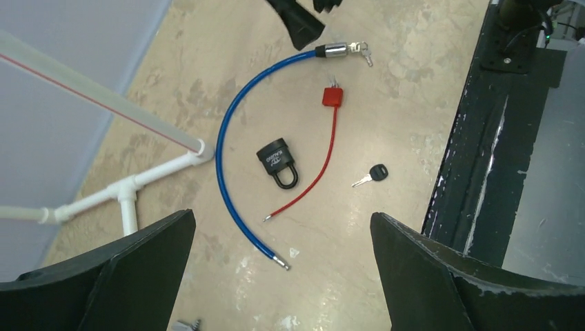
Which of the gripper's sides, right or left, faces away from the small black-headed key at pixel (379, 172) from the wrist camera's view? Left.
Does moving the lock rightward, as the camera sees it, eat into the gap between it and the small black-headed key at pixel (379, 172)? Yes.
